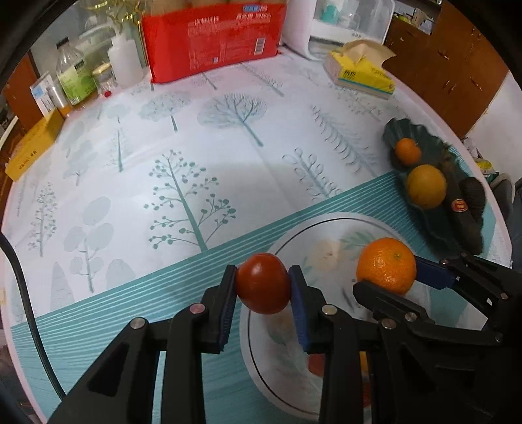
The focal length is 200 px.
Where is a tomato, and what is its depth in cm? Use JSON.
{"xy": [263, 289], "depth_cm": 10.4}
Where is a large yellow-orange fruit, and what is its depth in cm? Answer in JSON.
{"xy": [426, 184], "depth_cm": 16.1}
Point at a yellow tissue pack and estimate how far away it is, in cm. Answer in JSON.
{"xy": [354, 65], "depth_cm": 26.2}
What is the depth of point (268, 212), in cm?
18.1
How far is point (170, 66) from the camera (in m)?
0.242
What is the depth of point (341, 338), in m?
0.060
